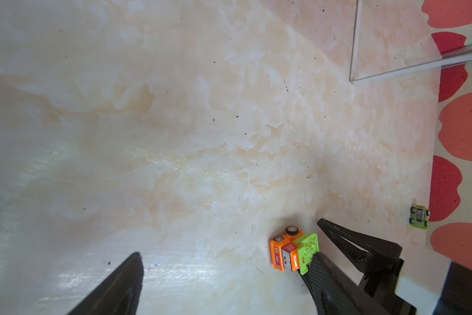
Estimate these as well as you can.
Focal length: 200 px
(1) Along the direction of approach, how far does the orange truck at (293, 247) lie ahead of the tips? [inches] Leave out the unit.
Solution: 3.0
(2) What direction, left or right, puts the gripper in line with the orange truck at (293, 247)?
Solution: right
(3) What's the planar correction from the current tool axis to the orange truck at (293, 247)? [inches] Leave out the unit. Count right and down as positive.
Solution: 2.7, 3.5
